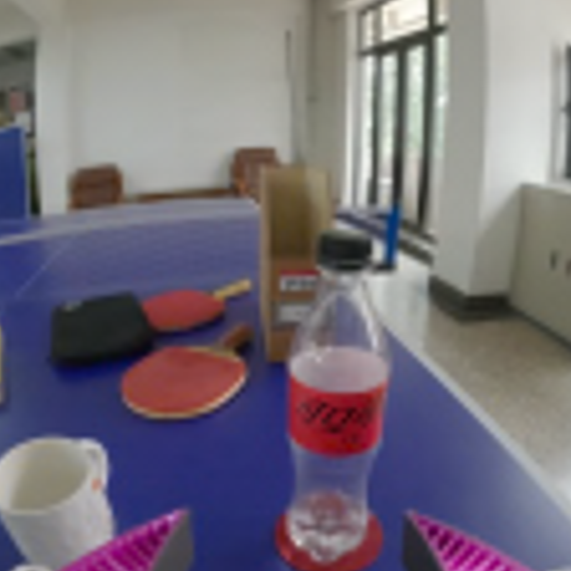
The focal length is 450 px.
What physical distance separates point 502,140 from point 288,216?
2.573m

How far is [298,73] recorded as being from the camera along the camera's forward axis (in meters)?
5.972

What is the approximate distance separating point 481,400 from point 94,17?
640.7 cm

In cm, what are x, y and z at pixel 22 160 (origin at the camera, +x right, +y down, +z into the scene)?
(-349.5, -180.6, 506.9)

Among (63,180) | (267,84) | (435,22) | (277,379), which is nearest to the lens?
(277,379)

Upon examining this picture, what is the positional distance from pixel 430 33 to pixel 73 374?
14.791 feet

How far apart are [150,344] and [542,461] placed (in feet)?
5.261

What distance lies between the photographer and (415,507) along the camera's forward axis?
35.4 cm

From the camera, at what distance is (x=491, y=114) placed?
2.519 metres

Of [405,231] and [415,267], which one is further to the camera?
[405,231]

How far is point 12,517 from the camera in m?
0.231

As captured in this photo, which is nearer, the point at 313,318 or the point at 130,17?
the point at 313,318

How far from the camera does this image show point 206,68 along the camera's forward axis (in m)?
5.634

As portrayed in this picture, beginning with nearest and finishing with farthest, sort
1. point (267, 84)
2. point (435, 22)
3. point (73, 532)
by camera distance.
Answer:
point (73, 532)
point (435, 22)
point (267, 84)

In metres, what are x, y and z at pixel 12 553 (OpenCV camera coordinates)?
(-0.242, 0.220, 0.279)

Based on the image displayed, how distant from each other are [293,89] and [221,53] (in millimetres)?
1153

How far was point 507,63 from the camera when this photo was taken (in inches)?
95.32

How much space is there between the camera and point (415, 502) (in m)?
0.360

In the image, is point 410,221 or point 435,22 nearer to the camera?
point 435,22

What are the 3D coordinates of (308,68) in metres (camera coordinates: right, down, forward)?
(0.311, -3.195, 5.972)

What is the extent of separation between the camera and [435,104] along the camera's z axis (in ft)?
13.018

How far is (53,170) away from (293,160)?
3376mm

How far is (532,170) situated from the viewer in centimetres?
273.0
